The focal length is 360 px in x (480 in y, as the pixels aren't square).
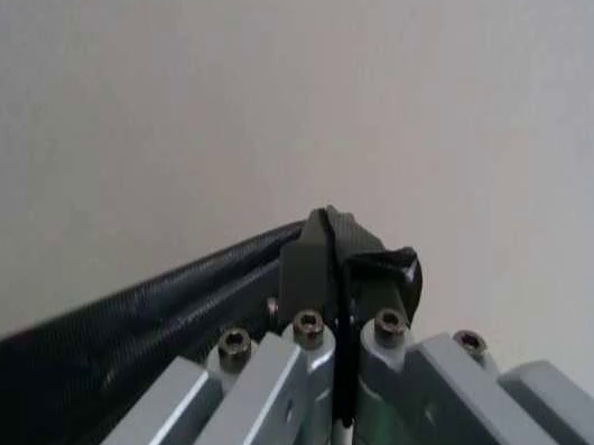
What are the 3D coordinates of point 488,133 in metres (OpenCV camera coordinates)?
(0.271, -0.094, 0.517)

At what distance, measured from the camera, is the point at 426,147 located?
1.577 ft

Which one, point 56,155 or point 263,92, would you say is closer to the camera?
point 56,155

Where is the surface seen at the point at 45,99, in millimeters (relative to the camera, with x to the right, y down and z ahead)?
(-207, -76, 297)

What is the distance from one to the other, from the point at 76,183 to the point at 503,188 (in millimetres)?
567

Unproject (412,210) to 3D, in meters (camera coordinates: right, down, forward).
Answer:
(0.159, -0.012, 0.499)

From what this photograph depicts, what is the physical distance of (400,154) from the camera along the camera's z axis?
1.531 feet

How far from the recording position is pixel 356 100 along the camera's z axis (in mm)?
420

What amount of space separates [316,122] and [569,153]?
1.471 feet

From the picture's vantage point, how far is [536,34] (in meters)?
0.494

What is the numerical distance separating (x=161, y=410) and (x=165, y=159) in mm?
306

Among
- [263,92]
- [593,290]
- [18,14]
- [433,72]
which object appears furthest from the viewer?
[593,290]

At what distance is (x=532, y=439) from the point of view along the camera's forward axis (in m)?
0.061

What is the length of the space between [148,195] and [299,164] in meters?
0.162

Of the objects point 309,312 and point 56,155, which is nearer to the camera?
point 309,312

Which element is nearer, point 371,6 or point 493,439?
point 493,439

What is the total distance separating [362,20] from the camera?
0.397 metres

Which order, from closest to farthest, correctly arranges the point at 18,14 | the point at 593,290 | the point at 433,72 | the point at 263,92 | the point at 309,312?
the point at 309,312
the point at 18,14
the point at 263,92
the point at 433,72
the point at 593,290

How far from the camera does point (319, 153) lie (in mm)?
419

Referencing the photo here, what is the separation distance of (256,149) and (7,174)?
8.57 inches

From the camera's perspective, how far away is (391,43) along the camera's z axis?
0.419 m

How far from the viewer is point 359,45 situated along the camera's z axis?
403 mm

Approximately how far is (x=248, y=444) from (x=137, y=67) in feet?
1.044
